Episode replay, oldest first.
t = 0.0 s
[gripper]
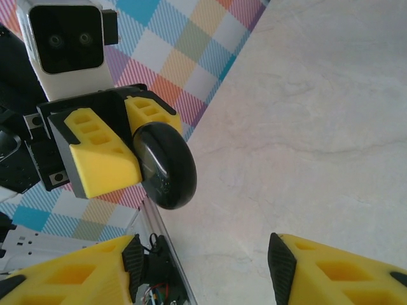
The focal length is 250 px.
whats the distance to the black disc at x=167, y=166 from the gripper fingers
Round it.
approx. 4 cm

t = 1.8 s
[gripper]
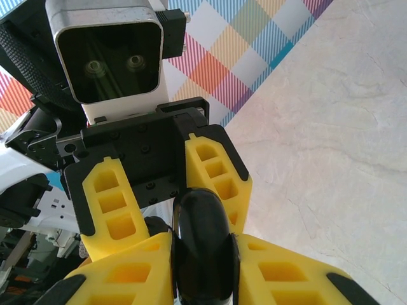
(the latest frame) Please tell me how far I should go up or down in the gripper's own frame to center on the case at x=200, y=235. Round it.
up by 1 cm

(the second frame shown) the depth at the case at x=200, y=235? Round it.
approx. 8 cm

